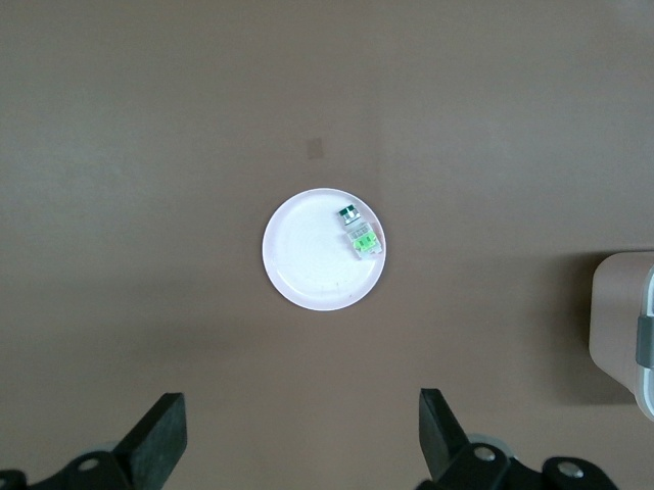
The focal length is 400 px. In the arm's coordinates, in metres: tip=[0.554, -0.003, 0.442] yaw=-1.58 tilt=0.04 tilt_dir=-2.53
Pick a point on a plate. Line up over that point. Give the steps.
Plate: pixel (312, 262)
Going straight down, the gripper lands at: (316, 254)
Gap right in the image ≈ -0.007 m
Gap up in the image ≈ -0.012 m
Image right, in the arm's axes = (cos(yaw), sin(yaw)) = (cos(-1.58), sin(-1.58)) = (-0.009, -1.000)
Image up, in the arm's axes = (-sin(yaw), cos(yaw)) = (1.000, -0.009)
Move = gap right × image right + gap up × image up = -0.007 × (-0.009, -1.000) + (-0.012) × (1.000, -0.009) = (-0.012, 0.007) m
New position = tip + move = (0.554, -0.003) + (-0.012, 0.007) = (0.542, 0.004) m
Distance to move = √((-0.012)² + 0.007²) = 0.014 m
Lined up before moving (within 0.02 m)? 0.014 < 0.02, so yes
